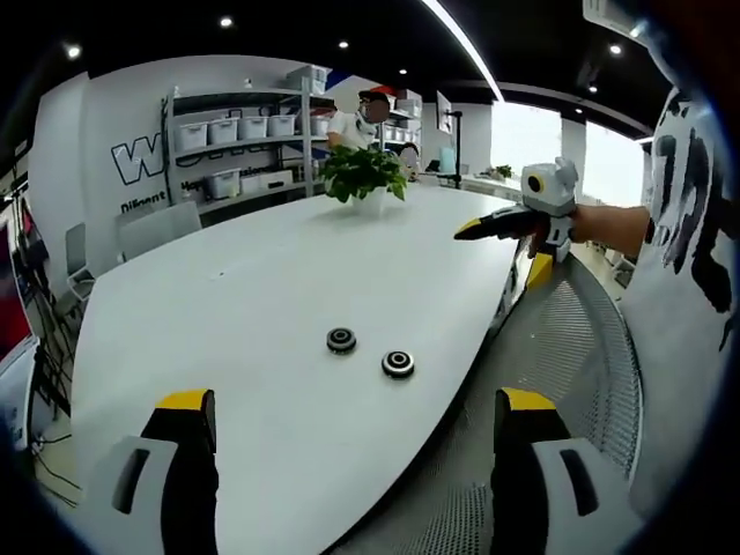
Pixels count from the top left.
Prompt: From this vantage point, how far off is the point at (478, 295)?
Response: 47.7 cm

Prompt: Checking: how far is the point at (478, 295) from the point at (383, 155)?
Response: 71.1 cm

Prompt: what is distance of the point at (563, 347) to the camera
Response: 19.7 cm

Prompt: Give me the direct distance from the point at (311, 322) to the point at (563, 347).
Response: 37.6 cm

